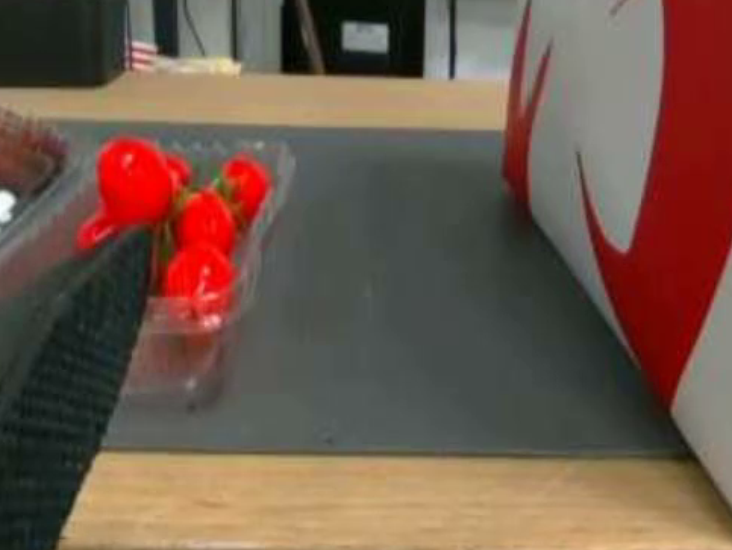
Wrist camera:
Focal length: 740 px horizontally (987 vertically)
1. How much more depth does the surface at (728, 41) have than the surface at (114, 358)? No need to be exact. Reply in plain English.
By about 86 millimeters.
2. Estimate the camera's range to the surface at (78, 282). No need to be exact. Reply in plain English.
I'd estimate 101 millimeters.
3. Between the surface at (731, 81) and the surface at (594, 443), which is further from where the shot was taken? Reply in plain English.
I'd go with the surface at (594, 443).
